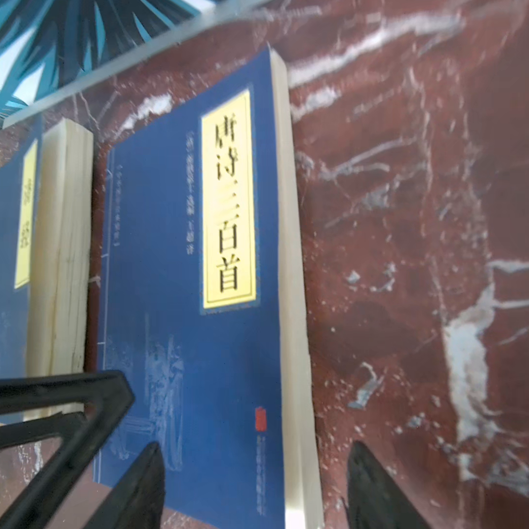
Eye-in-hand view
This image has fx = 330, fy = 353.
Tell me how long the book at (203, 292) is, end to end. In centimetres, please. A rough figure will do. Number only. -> 19
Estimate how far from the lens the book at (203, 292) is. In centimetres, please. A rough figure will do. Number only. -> 15
